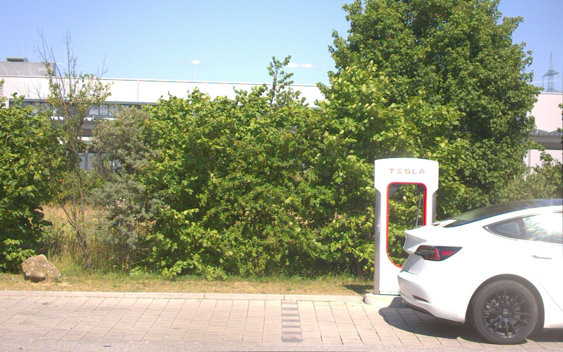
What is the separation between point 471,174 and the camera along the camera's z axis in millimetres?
17191

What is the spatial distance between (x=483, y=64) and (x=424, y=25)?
4.09 feet

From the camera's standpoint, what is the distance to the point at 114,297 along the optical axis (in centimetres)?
1267

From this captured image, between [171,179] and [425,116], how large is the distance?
13.0ft

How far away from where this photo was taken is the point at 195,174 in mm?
15206

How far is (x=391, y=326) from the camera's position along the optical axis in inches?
438

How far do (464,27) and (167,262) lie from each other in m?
6.40

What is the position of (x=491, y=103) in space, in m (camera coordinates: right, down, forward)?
(3.53, -1.13, 16.77)

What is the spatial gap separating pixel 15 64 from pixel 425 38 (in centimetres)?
6632

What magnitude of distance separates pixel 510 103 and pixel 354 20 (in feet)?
11.1

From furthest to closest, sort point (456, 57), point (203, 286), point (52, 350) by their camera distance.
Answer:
point (456, 57)
point (203, 286)
point (52, 350)

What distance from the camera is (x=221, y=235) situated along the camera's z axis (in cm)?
1452

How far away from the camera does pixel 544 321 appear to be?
393 inches

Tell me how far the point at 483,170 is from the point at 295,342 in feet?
26.0

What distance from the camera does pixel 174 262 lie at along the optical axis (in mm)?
14827

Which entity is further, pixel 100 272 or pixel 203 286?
pixel 100 272

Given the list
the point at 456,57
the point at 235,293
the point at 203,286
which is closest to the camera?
the point at 235,293

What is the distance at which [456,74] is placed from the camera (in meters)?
17.1

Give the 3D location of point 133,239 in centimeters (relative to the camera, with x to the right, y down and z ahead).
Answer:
(-221, 102, 1523)

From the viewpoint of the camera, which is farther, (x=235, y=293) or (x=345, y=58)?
(x=345, y=58)

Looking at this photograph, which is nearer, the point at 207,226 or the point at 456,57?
the point at 207,226

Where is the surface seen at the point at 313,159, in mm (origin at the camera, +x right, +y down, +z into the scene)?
(505, -190, 15093)

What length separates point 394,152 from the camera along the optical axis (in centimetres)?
1477
